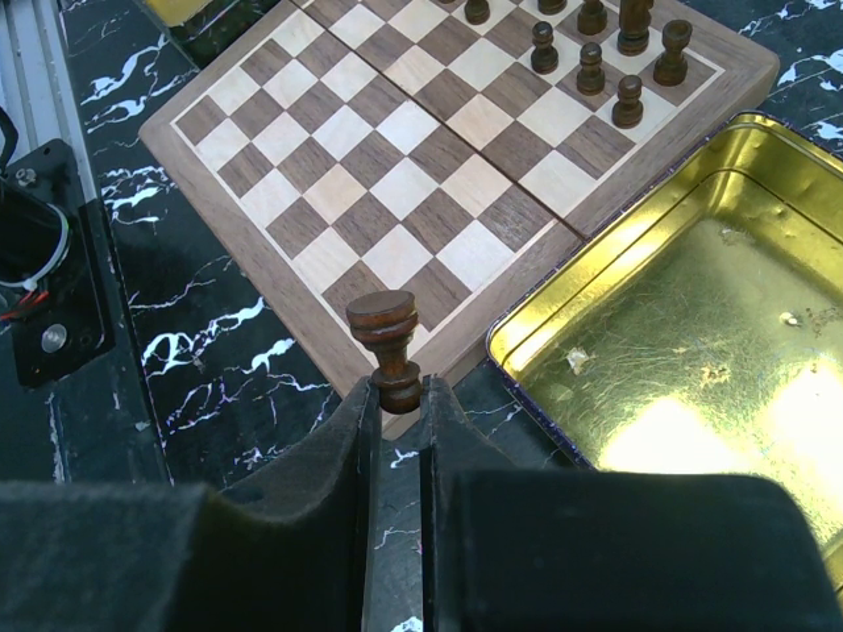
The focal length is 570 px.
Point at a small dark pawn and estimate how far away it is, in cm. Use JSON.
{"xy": [626, 108], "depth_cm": 29.4}
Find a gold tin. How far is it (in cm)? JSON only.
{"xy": [750, 339], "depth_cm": 27.2}
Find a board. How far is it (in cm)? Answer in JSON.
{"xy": [366, 177], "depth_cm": 33.4}
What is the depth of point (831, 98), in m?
0.307
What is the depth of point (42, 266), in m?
0.384
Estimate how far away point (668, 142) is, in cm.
29.4
